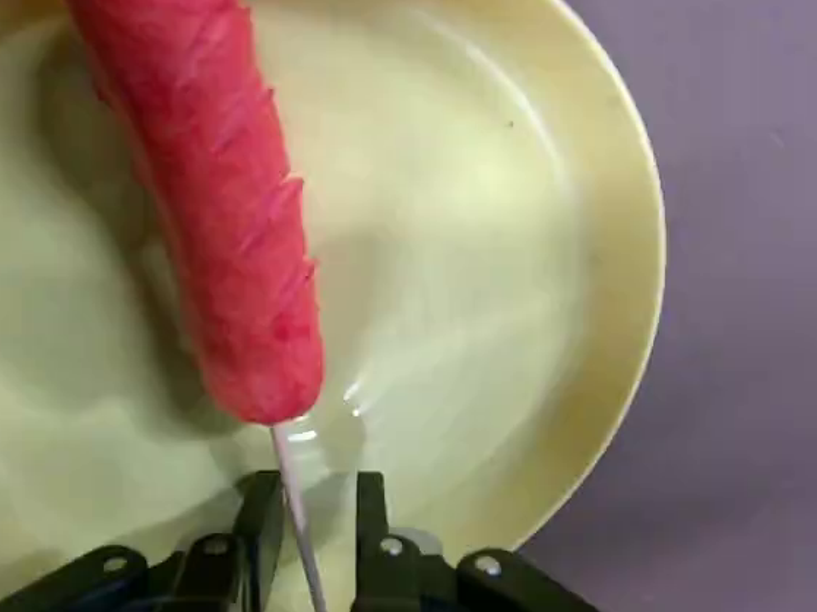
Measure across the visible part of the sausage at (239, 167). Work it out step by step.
Real size ≈ 2.4 cm
Edge pixels: (156, 198), (285, 151)
Apparent size = √((285 - 156)² + (198 - 151)²) = 137 px
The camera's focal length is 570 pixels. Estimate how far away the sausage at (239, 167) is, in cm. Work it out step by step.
Depth = focal length · real size / apparent size = 570 · 2.4 / 137 = 10.0 cm
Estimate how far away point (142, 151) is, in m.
0.093
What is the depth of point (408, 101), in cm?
12.1
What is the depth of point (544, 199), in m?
0.133
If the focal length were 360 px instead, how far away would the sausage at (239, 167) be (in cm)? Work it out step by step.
Depth = focal length · real size / apparent size = 360 · 2.4 / 137 = 6.3 cm
